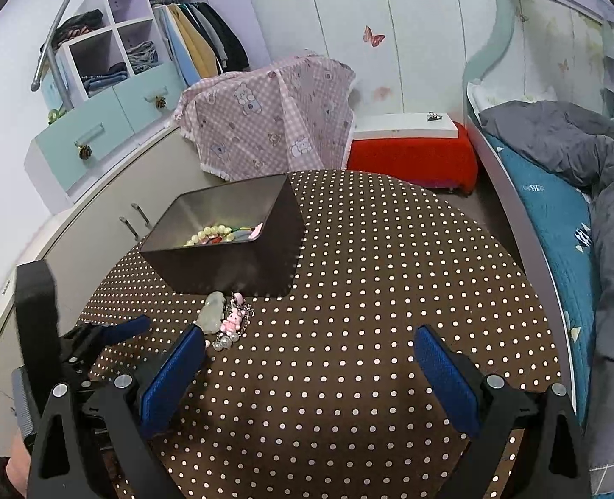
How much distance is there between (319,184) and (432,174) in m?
1.145

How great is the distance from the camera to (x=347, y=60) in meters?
1.197

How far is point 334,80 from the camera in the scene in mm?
1076

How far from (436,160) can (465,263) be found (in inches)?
46.89

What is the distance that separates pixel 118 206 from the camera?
69.0 centimetres

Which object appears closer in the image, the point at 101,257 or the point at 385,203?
the point at 385,203

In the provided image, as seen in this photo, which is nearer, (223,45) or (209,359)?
(209,359)

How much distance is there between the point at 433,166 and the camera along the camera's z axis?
1.195 metres

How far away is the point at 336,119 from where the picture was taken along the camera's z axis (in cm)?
114.9

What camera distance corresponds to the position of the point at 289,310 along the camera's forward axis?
8.42 inches

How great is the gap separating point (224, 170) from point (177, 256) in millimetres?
982

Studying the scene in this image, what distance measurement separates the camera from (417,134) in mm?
1140

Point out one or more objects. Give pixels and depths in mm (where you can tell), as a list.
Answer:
- dark metal box (229, 253): 194 mm
- pink checked cloth (267, 122): 870 mm
- white board (401, 125): 1193 mm
- pale bead bracelet (210, 234)
- chain (224, 343)
- pale green jade pendant (214, 315): 218 mm

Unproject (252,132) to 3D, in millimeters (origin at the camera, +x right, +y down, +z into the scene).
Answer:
(-209, -448, 916)

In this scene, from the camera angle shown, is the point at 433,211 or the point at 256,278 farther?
the point at 433,211

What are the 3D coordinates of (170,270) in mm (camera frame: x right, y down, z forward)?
(-133, 20, 231)

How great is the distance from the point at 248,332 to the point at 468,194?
4.848 feet

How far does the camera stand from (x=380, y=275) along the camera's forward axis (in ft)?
0.702
